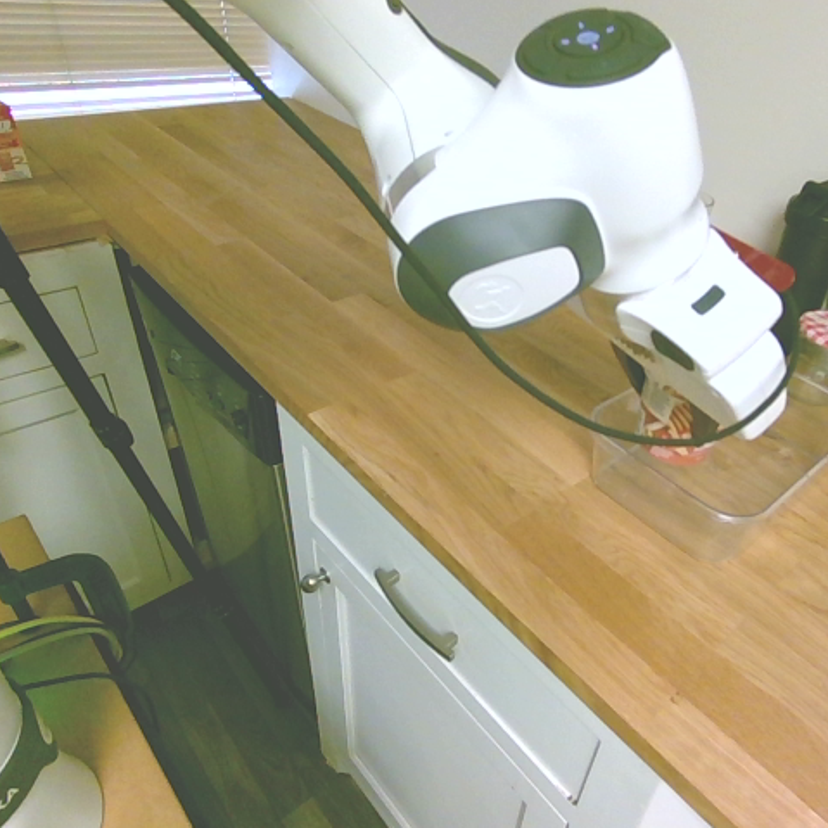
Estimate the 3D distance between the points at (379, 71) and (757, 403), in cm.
29.4
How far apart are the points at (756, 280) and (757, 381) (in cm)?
6.0
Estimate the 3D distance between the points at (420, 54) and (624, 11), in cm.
12.0
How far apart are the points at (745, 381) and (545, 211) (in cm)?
16.7
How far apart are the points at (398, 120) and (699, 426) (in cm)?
30.7
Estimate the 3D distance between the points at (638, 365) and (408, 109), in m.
0.28
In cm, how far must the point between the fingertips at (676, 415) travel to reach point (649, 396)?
3.0
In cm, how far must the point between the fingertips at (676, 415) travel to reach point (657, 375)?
3.8
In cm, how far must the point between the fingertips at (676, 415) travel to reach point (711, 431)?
4.3
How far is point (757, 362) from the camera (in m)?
0.40
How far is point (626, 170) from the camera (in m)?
0.32
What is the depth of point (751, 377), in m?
0.41
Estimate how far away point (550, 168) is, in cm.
32.1
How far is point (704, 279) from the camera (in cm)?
39.7
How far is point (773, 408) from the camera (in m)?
0.43
